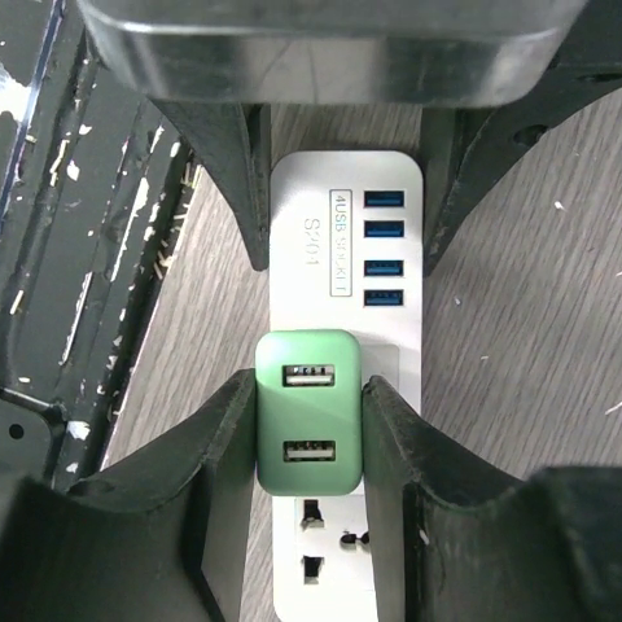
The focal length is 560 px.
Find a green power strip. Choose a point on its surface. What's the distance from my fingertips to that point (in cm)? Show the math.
Where the fingertips would meet: pixel (307, 386), depth ≈ 14.9 cm
Green power strip: pixel (307, 359), depth ≈ 13.5 cm
Forward = object depth - fingertip depth = 13.5 - 14.9 = -1.4 cm
Right of the fingertips ≈ 0.0 cm
Down from the fingertips ≈ -0.8 cm
Straight-line distance = √(forward² + right² + down²) = √((-1.4)² + 0.0² + (-0.8)²) = 1.6 cm
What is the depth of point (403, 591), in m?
0.080
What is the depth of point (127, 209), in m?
0.215
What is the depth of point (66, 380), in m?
0.222
